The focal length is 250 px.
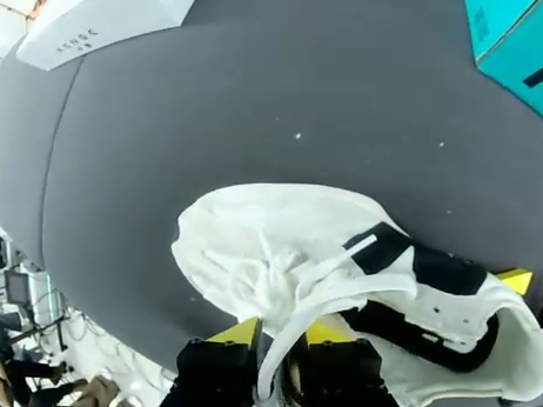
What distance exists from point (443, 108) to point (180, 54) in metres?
0.26

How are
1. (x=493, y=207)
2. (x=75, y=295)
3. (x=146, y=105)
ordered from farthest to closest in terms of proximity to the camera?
1. (x=75, y=295)
2. (x=146, y=105)
3. (x=493, y=207)

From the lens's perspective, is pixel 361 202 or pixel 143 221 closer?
pixel 361 202

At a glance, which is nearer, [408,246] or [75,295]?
[408,246]

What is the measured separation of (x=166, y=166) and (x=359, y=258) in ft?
0.61

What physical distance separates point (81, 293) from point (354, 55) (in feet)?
1.38

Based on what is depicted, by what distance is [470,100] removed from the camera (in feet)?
0.53

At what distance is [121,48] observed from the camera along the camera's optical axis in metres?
0.24

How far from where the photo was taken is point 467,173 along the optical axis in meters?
0.16

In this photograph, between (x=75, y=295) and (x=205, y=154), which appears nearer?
(x=205, y=154)

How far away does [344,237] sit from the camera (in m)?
0.13

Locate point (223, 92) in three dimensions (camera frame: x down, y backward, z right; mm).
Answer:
(-102, -208, -44)

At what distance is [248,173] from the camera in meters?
0.20

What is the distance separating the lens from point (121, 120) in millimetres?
234

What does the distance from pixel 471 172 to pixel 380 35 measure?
0.494 feet

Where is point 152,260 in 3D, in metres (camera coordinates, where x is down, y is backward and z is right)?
(0.054, -0.221, -0.118)

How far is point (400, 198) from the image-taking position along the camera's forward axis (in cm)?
17.7

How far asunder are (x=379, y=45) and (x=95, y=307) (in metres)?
0.43

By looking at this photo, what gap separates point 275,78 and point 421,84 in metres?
0.13

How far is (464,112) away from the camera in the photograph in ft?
0.54

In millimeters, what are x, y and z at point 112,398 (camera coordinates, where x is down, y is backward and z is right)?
(1335, -1070, -1165)

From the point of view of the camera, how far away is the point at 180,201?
214mm

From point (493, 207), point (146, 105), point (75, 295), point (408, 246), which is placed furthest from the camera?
point (75, 295)
